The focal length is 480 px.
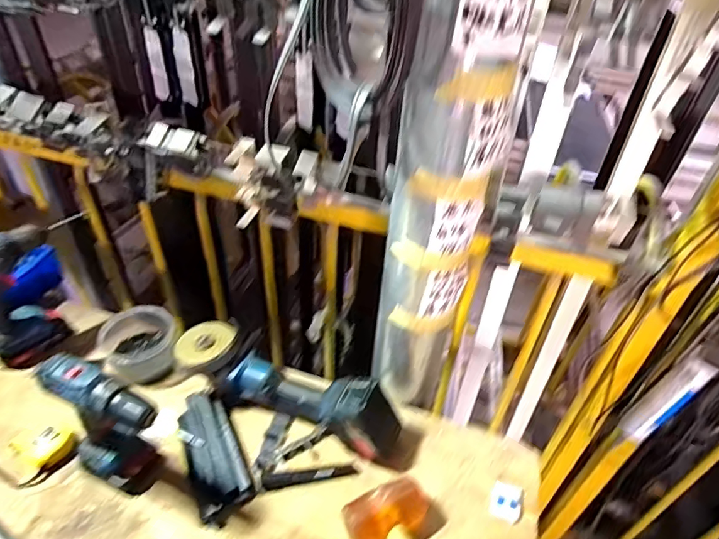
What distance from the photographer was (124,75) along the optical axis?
1.065 metres

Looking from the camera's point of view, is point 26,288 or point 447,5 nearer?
point 447,5

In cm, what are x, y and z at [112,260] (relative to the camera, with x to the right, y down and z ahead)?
(-68.4, -2.5, 134.8)

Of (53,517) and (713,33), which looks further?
(53,517)

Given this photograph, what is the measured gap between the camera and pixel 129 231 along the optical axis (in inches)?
78.09

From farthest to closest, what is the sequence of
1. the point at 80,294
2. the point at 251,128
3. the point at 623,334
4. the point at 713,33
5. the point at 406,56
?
the point at 80,294 > the point at 251,128 > the point at 623,334 > the point at 713,33 > the point at 406,56

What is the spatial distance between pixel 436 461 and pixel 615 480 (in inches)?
24.03

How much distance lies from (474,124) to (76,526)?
2.419ft

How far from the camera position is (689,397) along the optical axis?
78.9 cm

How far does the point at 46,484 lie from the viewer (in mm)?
722

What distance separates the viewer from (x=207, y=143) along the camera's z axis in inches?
33.70

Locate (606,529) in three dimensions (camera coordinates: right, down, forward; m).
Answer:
(0.691, 0.728, 1.326)

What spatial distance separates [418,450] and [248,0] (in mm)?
714

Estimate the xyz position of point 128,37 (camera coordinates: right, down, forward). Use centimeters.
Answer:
(-47.1, -47.4, 99.3)

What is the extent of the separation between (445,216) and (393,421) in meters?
0.353

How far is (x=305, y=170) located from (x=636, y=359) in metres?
0.680

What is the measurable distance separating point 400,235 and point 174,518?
1.668 ft

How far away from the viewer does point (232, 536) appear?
26.22 inches

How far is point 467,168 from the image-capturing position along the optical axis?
526 millimetres

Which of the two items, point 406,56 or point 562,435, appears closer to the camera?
point 406,56

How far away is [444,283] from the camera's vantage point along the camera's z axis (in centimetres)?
64.5

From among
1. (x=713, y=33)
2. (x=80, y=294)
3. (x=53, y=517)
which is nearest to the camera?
(x=713, y=33)

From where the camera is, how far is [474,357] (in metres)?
1.075
